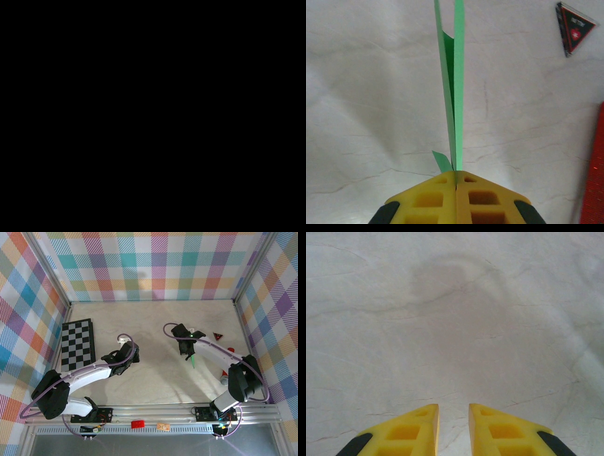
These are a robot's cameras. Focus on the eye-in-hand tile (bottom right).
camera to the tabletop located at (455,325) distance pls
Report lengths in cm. 21.6 cm
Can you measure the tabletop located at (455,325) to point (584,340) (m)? 0.190 m
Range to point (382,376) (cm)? 18.0 cm
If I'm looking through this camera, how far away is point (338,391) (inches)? 6.6 in
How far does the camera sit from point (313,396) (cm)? 16.1 cm
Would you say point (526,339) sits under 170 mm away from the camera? no
